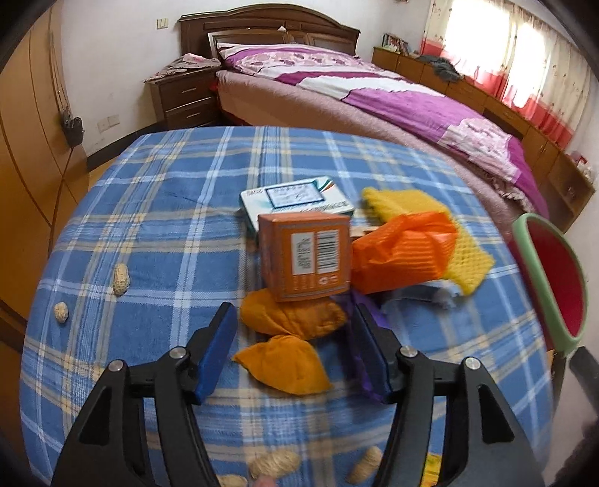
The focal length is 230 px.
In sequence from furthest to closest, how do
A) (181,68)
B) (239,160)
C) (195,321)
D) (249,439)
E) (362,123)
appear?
(181,68) → (362,123) → (239,160) → (195,321) → (249,439)

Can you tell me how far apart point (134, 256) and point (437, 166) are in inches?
17.28

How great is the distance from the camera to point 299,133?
1.051 feet

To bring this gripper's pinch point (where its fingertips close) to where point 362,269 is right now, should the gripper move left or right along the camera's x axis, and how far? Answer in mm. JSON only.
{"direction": "right", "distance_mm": 38}

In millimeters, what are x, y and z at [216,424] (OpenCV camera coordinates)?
(-47, 104, 100)

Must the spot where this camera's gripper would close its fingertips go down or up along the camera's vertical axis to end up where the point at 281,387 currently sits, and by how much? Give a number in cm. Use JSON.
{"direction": "down", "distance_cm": 4.4}

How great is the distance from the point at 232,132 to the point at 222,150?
0.188 feet

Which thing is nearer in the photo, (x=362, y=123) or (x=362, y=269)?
(x=362, y=269)

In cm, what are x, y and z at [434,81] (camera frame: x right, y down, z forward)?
(173.2, -210.1, 193.5)

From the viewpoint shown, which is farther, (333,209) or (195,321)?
(333,209)

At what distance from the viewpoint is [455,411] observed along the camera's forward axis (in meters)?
0.049

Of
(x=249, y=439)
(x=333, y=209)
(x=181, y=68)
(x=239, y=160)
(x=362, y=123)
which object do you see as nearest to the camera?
(x=249, y=439)

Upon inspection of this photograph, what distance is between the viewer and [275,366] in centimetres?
11.6

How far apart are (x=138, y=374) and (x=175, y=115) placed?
1633 millimetres

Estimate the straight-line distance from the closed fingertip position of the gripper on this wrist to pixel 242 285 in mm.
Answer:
49

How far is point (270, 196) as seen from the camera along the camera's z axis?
191mm

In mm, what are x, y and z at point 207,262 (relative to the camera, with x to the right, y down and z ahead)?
(-69, 11, 169)

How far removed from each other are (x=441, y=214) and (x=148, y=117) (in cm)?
195.6

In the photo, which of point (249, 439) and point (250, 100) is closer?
point (249, 439)

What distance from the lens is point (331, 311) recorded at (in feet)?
0.426

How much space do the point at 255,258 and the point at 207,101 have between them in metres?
1.600

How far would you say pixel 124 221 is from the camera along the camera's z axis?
0.606 ft

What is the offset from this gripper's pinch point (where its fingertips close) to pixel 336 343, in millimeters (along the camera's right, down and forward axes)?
(26, 28, 10)

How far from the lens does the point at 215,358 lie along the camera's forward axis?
0.270ft

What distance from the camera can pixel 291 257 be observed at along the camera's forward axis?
11.6 cm

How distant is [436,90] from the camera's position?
1.984 meters

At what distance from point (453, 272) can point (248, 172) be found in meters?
0.231
